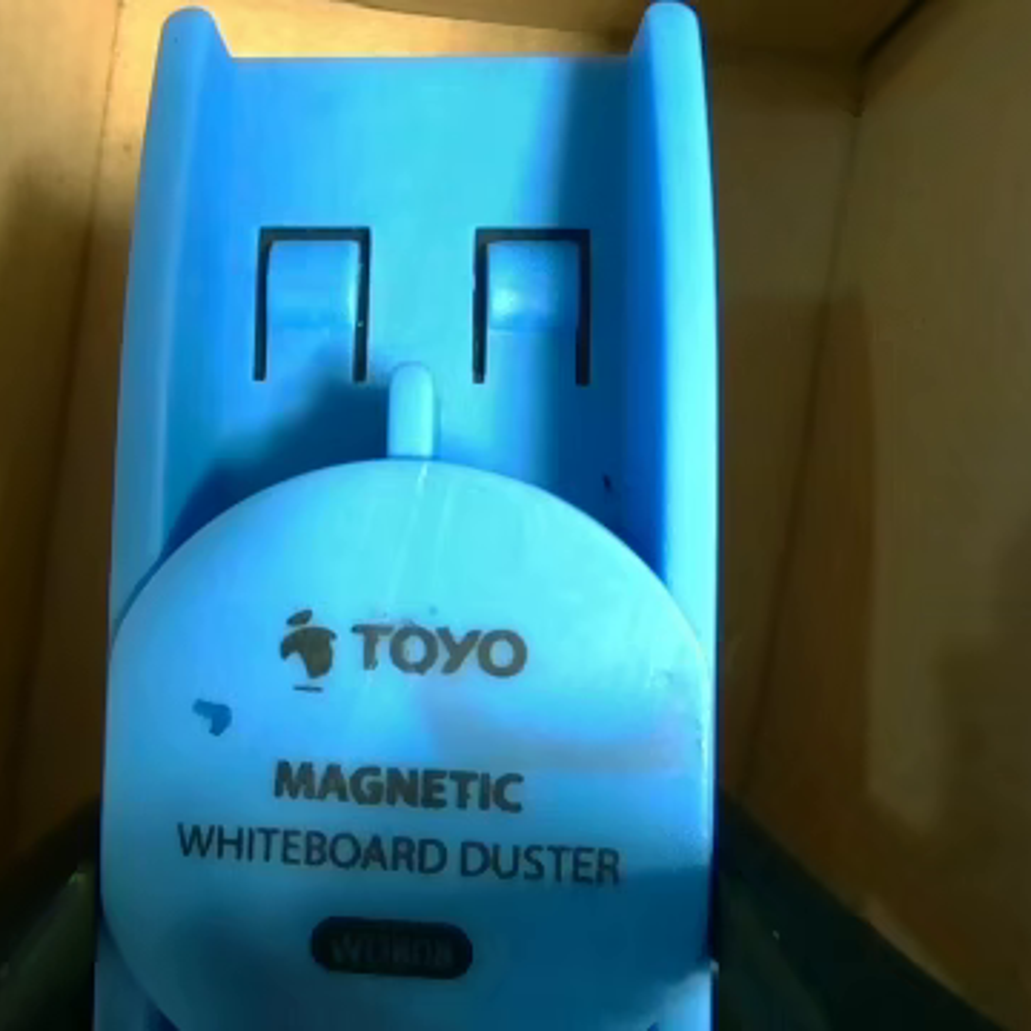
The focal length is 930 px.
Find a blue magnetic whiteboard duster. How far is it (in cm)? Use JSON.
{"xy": [410, 789], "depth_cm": 7.1}
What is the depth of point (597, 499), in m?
0.087
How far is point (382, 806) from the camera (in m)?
0.071
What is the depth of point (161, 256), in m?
0.084
